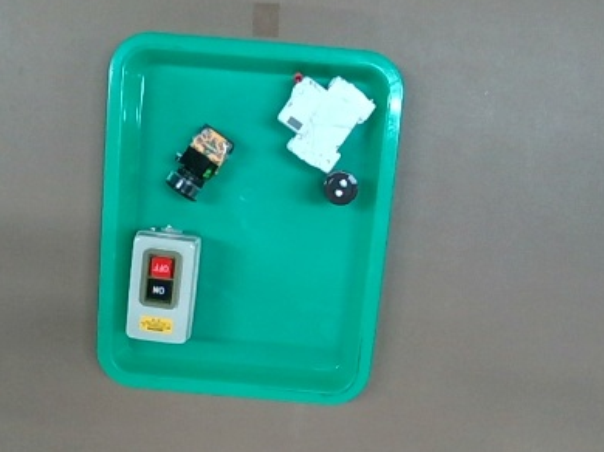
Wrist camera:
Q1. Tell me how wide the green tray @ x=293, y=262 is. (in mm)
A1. 260 millimeters

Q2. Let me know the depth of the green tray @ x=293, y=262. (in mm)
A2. 585 millimeters

